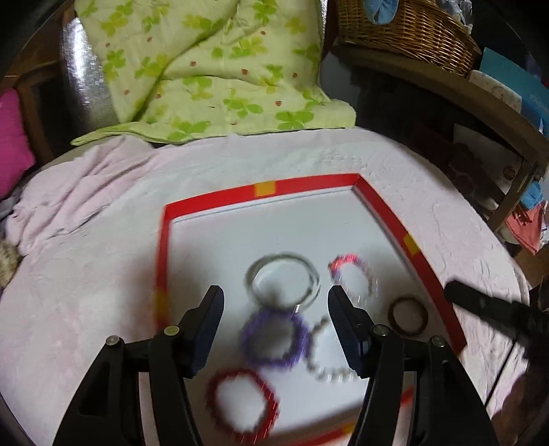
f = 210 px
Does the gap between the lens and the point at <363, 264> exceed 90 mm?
Yes.
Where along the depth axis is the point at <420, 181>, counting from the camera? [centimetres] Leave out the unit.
33.7
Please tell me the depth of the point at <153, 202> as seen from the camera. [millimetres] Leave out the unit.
286
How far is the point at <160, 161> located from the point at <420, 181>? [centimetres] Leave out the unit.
52.2
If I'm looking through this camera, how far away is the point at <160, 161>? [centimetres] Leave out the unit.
36.1
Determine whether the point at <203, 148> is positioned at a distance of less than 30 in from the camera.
Yes.
